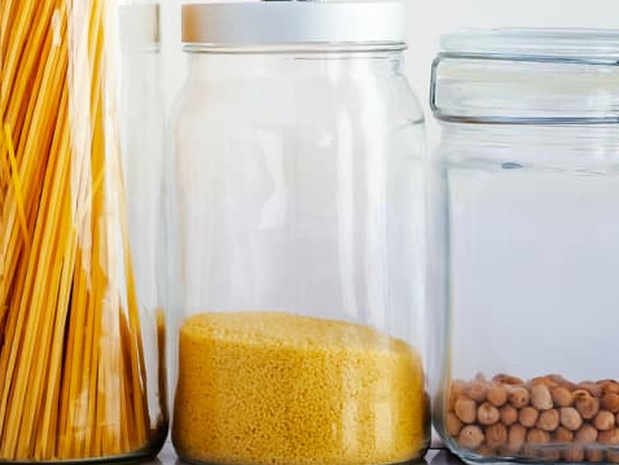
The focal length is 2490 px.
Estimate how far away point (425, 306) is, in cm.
101.2
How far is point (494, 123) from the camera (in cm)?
100.6
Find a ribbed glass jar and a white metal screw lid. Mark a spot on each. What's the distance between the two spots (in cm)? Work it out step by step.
Ribbed glass jar: pixel (25, 93), depth ≈ 97.6 cm
White metal screw lid: pixel (293, 18), depth ≈ 97.6 cm
Difference in the image plane ≈ 10.9 cm
Depth difference = 97.6 - 97.6 = 0.0 cm
Straight-line distance = √(difference in the image plane² + depth difference²) = √(10.9² + 0.0²) = 10.9 cm
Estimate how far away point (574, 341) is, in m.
0.99
